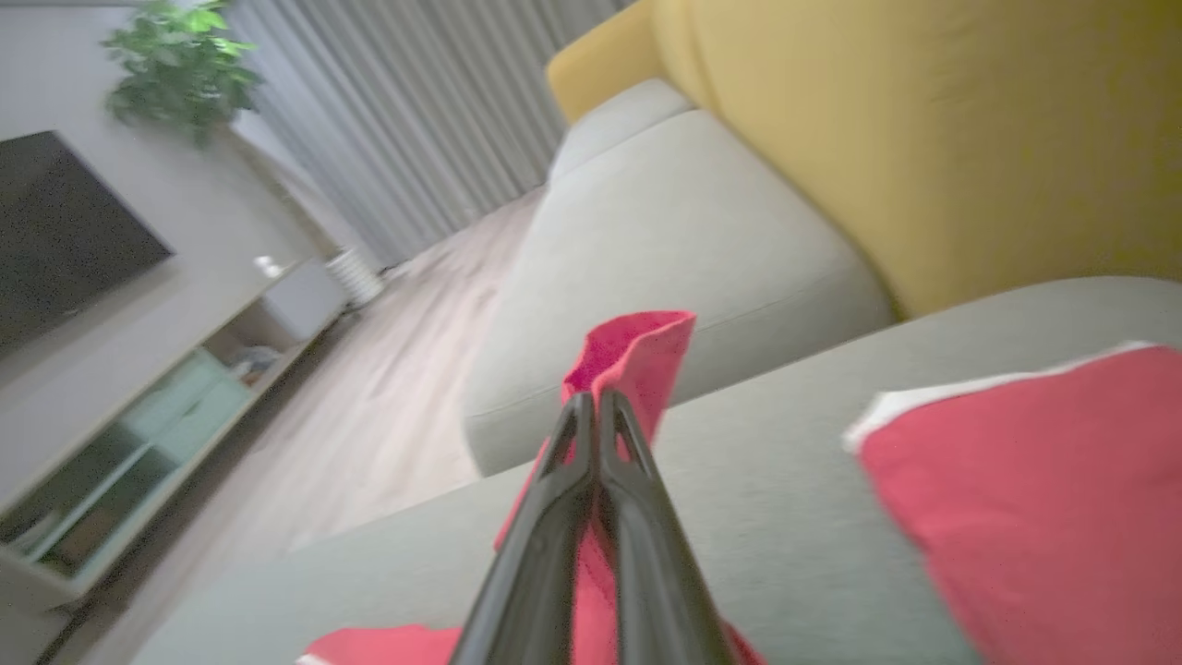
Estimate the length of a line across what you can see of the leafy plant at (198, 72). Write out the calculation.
True size ≈ 64.4 cm
Endpoints: (126, 72), (254, 72)
Size in the image = 254 - 126 = 128 px
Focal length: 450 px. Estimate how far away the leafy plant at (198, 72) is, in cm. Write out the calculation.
Distance = focal length * true size / size in the image = 450 * 64.4 / 128 = 226.4 cm
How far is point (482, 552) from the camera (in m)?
0.35
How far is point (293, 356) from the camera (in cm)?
243.6
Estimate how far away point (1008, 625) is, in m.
0.15
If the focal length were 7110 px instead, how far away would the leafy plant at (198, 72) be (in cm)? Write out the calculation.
Distance = focal length * true size / size in the image = 7110 * 64.4 / 128 = 3577.2 cm
